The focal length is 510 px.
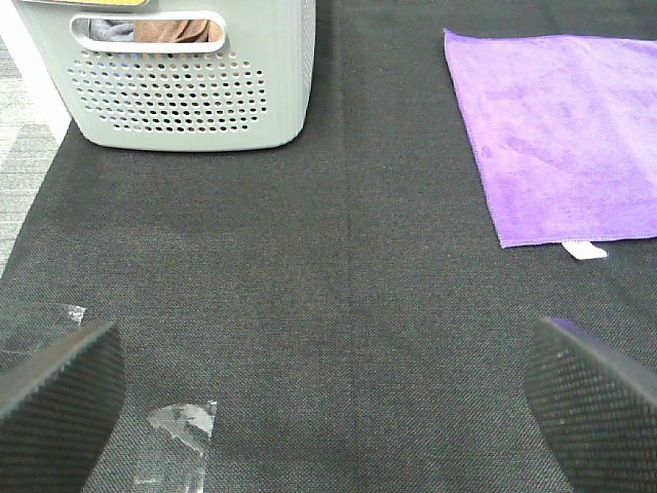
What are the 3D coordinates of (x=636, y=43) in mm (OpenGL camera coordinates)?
(391, 227, -645)

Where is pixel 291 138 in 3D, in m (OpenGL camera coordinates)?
(-0.035, 0.086, -0.505)

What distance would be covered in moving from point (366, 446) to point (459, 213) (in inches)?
8.86

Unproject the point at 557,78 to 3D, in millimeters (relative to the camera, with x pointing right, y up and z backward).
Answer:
(270, 170, -596)

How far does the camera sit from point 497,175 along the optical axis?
49.8cm

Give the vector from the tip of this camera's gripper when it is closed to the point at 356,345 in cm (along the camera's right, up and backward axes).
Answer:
(2.3, -5.9, -25.9)

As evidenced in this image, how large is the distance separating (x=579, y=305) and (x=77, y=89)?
45.2cm

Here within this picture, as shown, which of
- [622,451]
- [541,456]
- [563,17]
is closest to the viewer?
[622,451]

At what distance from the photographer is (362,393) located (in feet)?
1.169

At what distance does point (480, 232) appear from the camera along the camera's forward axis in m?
0.452

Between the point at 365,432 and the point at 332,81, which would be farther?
the point at 332,81

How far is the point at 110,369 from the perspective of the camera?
113mm

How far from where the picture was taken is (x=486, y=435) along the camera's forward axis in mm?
341

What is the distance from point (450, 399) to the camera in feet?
1.167

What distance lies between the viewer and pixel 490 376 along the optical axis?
36.8cm

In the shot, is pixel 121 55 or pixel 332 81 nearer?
pixel 121 55

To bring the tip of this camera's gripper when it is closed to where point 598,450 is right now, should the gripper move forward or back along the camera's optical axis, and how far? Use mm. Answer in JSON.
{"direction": "back", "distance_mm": 26}

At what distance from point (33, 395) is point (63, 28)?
1.235ft

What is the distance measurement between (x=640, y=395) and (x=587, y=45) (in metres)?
0.667

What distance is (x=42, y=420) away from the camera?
0.088 m

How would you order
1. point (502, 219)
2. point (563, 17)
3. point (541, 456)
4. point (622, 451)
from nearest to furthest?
point (622, 451) < point (541, 456) < point (502, 219) < point (563, 17)

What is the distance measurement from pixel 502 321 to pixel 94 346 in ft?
1.141

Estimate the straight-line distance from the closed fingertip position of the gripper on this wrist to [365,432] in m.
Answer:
0.245

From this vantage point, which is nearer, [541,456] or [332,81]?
[541,456]

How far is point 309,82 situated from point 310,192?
0.134m

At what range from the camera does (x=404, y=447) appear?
335 millimetres

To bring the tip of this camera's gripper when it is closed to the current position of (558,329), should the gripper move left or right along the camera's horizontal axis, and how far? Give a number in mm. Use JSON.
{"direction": "right", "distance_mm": 50}
